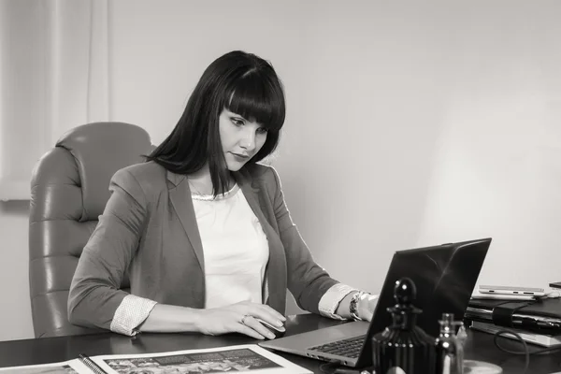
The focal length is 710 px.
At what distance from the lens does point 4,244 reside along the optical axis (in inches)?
97.8

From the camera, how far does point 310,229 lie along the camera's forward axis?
9.58 feet

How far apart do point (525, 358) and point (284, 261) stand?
2.66ft

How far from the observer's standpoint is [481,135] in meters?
2.69

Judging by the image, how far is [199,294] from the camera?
70.9 inches

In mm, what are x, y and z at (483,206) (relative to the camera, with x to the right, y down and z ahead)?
(770, 73, 2697)

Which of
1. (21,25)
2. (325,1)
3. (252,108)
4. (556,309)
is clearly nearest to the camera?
(556,309)

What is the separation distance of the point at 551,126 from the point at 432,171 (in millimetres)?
462

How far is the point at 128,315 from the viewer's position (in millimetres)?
1465

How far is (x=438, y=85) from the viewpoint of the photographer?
108 inches

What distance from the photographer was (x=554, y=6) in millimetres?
2578

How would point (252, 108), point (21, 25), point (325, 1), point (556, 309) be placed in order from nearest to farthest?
point (556, 309) → point (252, 108) → point (21, 25) → point (325, 1)

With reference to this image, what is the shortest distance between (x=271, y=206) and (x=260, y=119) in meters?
0.33

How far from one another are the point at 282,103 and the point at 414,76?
1107mm

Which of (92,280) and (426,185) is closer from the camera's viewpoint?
(92,280)

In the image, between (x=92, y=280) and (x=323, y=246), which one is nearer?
(x=92, y=280)

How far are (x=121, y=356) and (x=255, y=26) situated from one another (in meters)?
1.87

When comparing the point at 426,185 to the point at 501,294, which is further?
the point at 426,185

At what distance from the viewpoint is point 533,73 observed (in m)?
2.62

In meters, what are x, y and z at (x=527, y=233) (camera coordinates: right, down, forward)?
(0.92, 0.17, 2.66)

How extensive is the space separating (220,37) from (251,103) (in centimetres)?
107

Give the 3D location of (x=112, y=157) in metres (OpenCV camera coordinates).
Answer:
(-0.48, -0.08, 2.04)

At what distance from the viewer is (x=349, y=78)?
286cm
